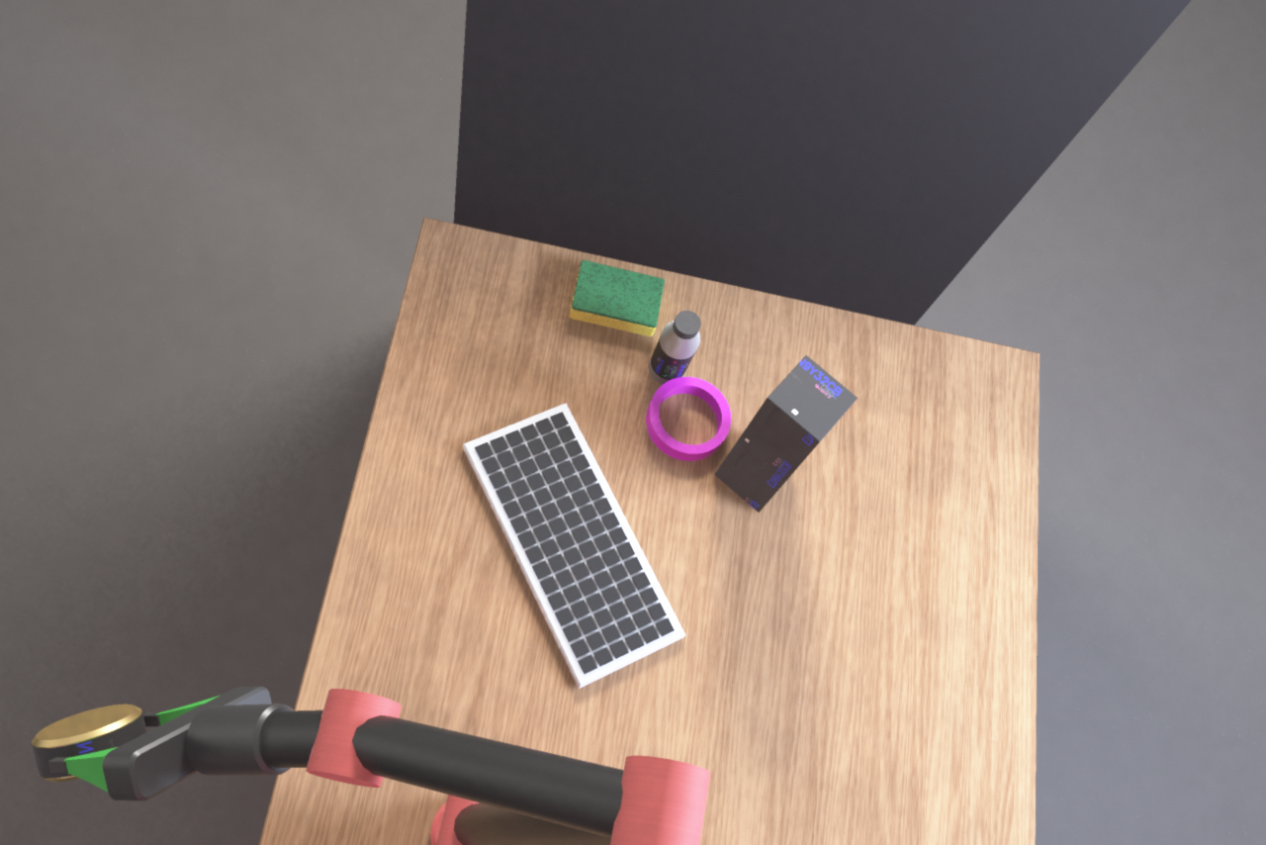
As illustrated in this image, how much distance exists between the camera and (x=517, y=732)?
48.58 inches

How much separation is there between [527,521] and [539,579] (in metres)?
0.07

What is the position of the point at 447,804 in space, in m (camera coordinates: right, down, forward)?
(-0.172, 0.355, 1.095)

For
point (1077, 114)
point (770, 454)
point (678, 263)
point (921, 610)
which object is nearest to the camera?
point (770, 454)

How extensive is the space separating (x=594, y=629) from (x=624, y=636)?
0.03 m

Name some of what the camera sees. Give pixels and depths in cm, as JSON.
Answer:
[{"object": "sponge", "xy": [617, 298], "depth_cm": 141.7}, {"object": "can", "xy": [86, 736], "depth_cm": 94.1}]

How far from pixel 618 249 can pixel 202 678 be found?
0.99m

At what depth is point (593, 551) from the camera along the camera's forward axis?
130.5cm

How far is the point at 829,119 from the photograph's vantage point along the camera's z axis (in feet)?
5.33

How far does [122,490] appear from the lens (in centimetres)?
203.7

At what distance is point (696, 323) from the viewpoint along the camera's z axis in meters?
1.32

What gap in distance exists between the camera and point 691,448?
1366 mm

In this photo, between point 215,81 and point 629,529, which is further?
point 215,81

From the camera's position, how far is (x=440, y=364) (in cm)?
137.8

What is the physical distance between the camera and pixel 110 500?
202.8 cm

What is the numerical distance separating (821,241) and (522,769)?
130.3 centimetres

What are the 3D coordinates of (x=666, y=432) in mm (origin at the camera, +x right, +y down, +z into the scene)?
(38, 12, 1368)

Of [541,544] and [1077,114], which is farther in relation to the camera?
[1077,114]
